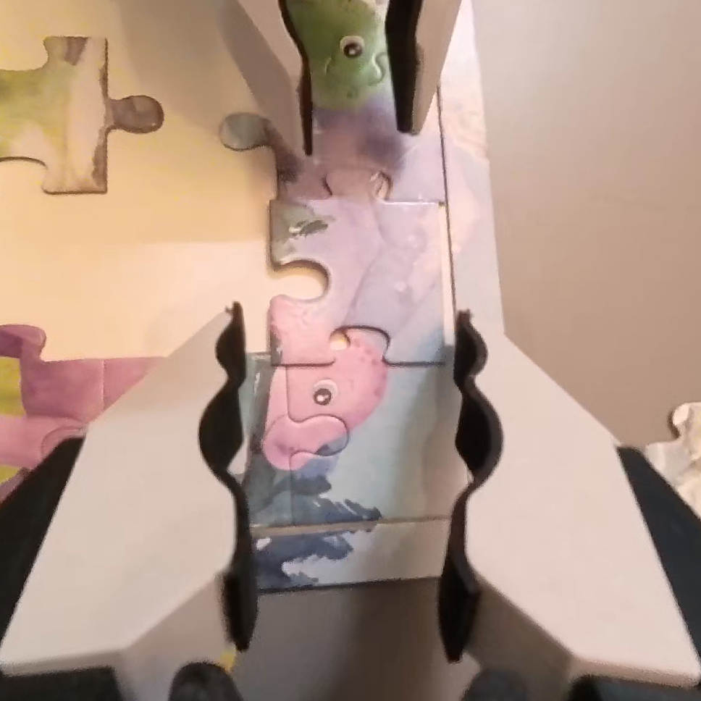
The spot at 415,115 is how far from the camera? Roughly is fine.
15 cm.
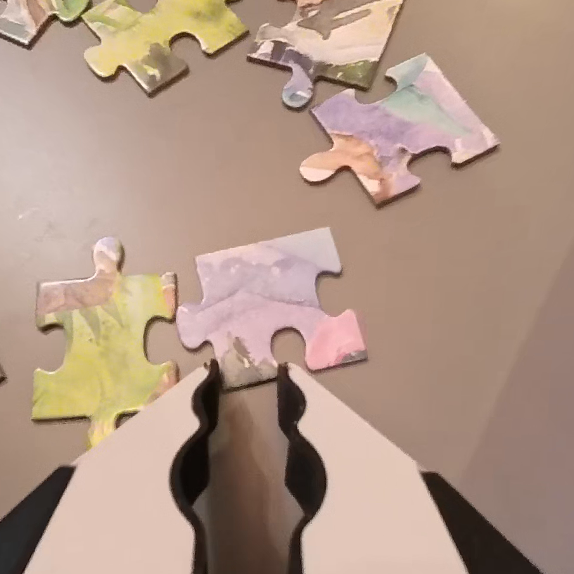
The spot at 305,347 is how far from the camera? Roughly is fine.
16 cm.
